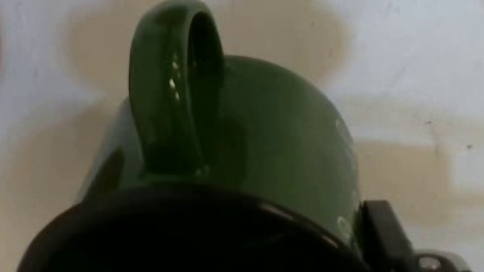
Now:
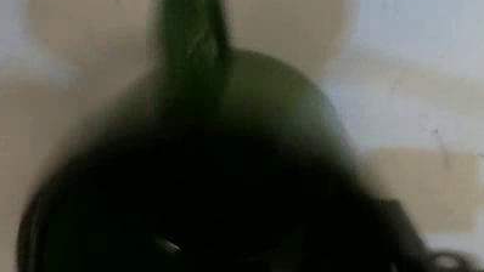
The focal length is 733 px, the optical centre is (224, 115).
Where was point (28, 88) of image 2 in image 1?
[70, 65]
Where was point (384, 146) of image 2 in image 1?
[381, 137]
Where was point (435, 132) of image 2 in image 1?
[426, 128]
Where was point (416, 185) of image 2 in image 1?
[407, 174]
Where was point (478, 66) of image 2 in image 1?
[467, 70]
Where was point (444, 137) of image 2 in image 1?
[434, 132]
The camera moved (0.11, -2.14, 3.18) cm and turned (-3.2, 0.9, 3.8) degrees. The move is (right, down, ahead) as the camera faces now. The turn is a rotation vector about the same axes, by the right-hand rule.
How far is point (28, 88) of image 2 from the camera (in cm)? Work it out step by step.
In image 1: (70, 65)
Lens distortion: small
Corrected for the turn = (70, 65) rotated by (3.2, -0.9, -3.8) degrees = (53, 34)
Shift in y = 34 - 88 = -54 px
Pixels from centre = 34 - 115 = -81 px
Depth = (focal length × move down - pixels from centre × move ahead) / shift = (733 × (-2.14) - (-81) × 3.18) / (-54) = (-1568.62 - (-257.58)) / (-54) = -1311.04 / (-54) = 24.3 cm
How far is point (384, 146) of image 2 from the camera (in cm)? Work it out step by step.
In image 1: (381, 137)
Lens distortion: small
Corrected for the turn = (381, 137) rotated by (3.2, -0.9, -3.8) degrees = (369, 86)
Shift in y = 86 - 146 = -60 px
Pixels from centre = 86 - 115 = -29 px
Depth = (focal length × move down - pixels from centre × move ahead) / shift = (733 × (-2.14) - (-29) × 3.18) / (-60) = (-1568.62 - (-92.22)) / (-60) = -1476.4 / (-60) = 24.6 cm
